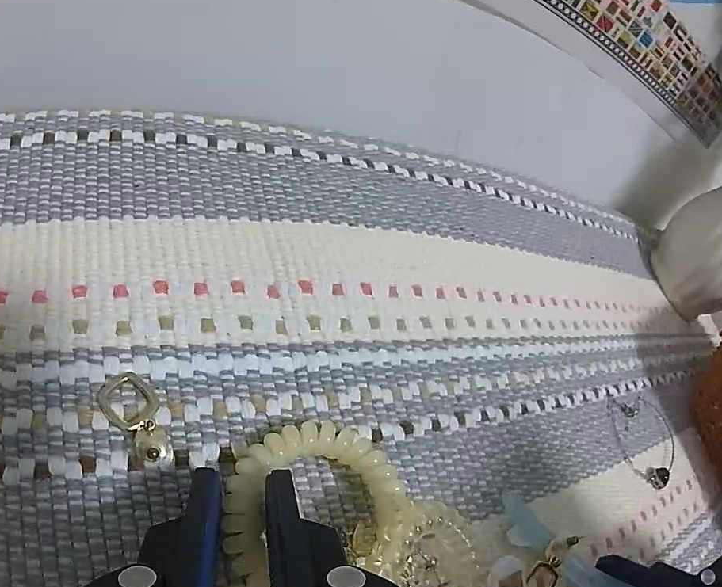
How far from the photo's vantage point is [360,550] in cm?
12.1

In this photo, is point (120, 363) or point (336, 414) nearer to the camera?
point (120, 363)

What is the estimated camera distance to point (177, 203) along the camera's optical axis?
6.57 inches

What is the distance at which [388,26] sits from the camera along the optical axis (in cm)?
20.8

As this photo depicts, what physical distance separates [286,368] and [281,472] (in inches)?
1.69

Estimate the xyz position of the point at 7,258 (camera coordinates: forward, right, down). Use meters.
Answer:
(0.126, -0.110, -0.015)

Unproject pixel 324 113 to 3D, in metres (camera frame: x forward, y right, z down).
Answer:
(0.234, -0.015, -0.090)

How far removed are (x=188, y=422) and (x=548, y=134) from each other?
28.7 centimetres

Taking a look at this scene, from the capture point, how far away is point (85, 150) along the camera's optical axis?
0.520 ft

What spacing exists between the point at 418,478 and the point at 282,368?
0.058 metres

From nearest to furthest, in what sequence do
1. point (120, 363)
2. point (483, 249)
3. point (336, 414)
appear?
1. point (120, 363)
2. point (336, 414)
3. point (483, 249)

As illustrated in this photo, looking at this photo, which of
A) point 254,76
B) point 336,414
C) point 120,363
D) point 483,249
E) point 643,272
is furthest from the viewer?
point 643,272

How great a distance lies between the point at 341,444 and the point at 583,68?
27.0cm

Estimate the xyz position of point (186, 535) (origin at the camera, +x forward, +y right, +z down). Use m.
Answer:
(0.084, -0.033, 0.048)

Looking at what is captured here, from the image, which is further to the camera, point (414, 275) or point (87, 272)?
point (414, 275)

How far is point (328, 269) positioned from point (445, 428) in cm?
7.2

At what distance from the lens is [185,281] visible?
15.2 centimetres

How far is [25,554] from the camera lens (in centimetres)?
8.4

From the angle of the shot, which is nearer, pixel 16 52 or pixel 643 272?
pixel 16 52

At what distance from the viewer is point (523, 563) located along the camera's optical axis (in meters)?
0.147

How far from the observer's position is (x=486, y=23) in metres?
0.221

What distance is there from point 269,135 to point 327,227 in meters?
0.053

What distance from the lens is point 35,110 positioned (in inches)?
6.14
